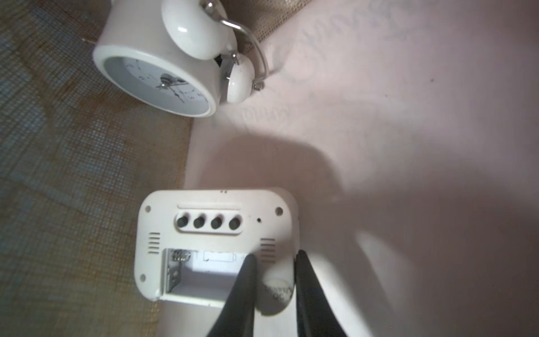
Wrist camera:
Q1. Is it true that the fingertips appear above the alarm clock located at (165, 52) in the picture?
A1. no

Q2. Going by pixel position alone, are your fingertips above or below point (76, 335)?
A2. above

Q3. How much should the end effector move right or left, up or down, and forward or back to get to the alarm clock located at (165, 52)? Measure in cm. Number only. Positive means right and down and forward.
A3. [-5.5, -9.3, 4.1]

